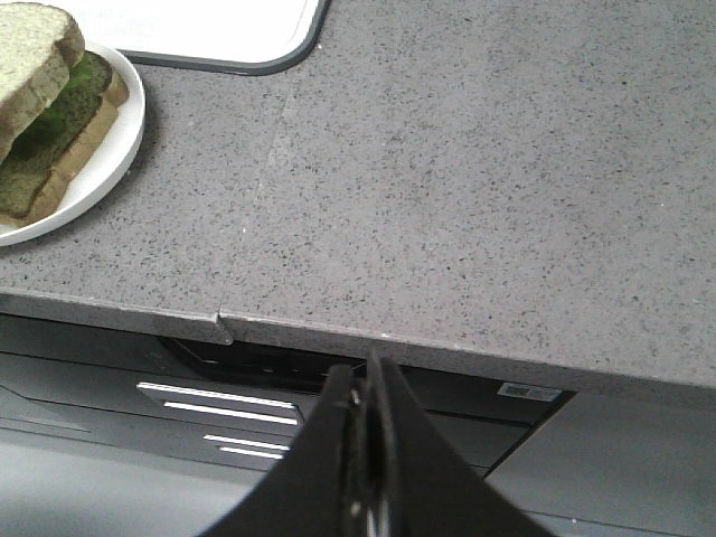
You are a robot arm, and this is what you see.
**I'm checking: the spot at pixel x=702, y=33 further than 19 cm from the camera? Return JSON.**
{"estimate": true}

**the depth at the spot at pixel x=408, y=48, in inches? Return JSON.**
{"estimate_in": 16.6}

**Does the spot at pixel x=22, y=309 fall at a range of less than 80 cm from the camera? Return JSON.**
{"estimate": true}

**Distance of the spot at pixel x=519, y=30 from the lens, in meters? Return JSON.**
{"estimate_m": 0.425}

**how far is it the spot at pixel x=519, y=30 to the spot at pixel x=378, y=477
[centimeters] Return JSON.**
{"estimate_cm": 41.1}

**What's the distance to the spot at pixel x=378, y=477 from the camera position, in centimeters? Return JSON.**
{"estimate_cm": 9.3}

